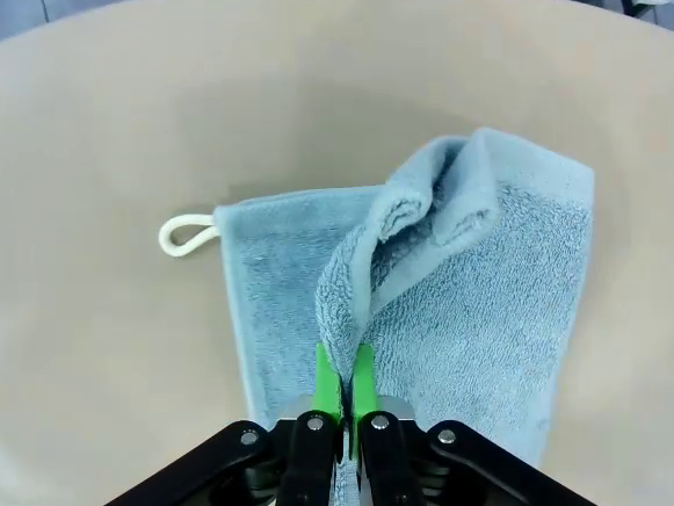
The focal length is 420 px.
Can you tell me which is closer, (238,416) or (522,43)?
(522,43)

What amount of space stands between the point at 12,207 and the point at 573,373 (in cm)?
35.9

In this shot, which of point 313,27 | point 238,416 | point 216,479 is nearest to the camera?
point 216,479

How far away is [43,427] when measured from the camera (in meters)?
0.225

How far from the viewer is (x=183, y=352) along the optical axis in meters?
0.216

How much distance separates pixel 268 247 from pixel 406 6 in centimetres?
14.4

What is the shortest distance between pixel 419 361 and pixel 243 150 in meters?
0.133

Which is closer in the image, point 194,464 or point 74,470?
point 194,464

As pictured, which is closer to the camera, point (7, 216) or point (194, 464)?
point (194, 464)

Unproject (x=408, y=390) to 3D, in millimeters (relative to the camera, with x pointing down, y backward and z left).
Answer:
(66, -194, -35)

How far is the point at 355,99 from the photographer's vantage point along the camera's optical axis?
198 mm

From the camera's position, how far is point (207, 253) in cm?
20.8

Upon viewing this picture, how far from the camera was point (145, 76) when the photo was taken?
194 mm

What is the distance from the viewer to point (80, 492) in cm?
23.4

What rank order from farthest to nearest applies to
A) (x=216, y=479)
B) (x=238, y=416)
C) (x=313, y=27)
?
(x=238, y=416)
(x=313, y=27)
(x=216, y=479)

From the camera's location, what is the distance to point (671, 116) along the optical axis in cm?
19.9

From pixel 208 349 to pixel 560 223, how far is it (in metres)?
0.193

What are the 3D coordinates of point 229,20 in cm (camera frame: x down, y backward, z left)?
(-12.1, -19.1, 5.6)

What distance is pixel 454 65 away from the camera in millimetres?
196

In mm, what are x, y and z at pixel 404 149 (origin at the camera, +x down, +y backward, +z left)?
(-51, -202, -33)

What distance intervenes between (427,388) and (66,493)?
28.0 cm

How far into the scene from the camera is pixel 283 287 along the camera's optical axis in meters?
0.203

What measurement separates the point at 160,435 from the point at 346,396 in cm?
16.3
